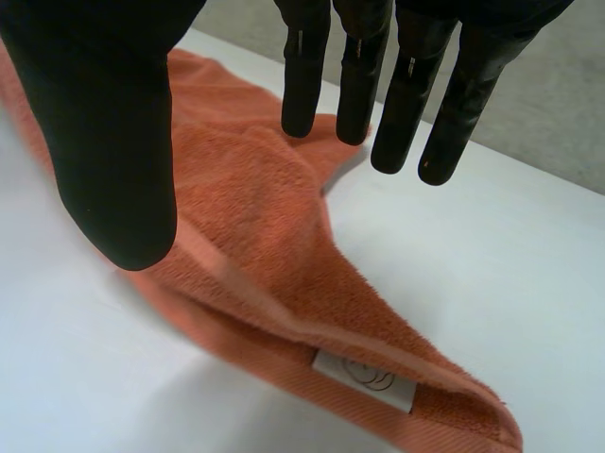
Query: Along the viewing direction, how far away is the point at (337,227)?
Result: around 41.4 cm
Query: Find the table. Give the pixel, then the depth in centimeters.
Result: (492,263), 41.3 cm
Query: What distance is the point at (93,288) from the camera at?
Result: around 31.5 cm
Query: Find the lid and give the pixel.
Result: I don't see any lid in this image.
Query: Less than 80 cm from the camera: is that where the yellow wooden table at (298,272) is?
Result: I can't spot any yellow wooden table.
